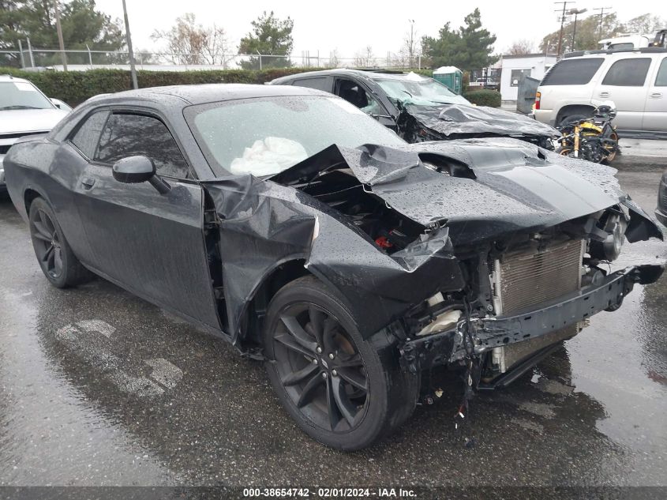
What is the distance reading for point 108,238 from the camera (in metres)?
3.57

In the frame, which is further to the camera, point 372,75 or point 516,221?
point 372,75

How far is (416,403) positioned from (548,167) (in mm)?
1527

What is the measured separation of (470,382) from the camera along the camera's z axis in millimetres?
2340

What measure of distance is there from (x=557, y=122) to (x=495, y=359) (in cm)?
1002

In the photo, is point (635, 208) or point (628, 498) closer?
point (628, 498)

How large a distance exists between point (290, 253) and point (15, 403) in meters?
1.94

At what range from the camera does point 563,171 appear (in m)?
2.89

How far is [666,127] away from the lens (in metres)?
10.4

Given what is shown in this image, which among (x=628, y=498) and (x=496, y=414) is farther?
(x=496, y=414)

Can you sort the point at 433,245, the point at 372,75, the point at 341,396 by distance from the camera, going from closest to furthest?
the point at 433,245 < the point at 341,396 < the point at 372,75

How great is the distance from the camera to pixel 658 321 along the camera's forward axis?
3.73 m

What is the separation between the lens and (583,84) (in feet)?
35.5

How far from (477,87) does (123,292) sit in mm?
37592

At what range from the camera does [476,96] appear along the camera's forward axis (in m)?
26.0

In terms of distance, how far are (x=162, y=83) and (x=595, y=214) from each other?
25.6m

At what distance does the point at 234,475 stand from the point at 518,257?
1634mm

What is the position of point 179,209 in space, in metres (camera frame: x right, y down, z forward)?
(-0.84, -0.22, 2.86)

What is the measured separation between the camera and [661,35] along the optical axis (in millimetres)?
13367

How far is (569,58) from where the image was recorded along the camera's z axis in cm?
1129

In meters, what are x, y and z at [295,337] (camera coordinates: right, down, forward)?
(-0.18, 0.42, 2.53)

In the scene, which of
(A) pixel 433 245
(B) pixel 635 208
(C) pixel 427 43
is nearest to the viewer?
(A) pixel 433 245

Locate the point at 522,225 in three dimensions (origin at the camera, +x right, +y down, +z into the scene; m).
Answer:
(0.82, -0.11, 2.26)
